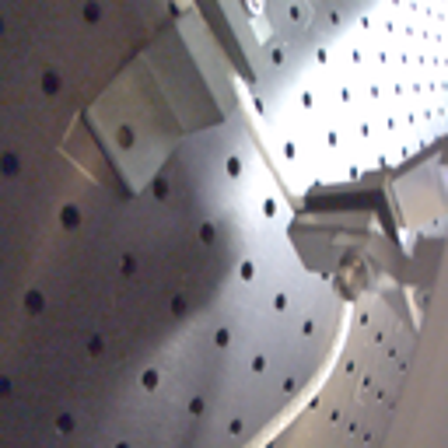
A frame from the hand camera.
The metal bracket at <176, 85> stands 3 centimetres high.
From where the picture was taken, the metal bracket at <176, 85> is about 12 centimetres away.
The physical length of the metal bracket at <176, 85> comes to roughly 5 centimetres.
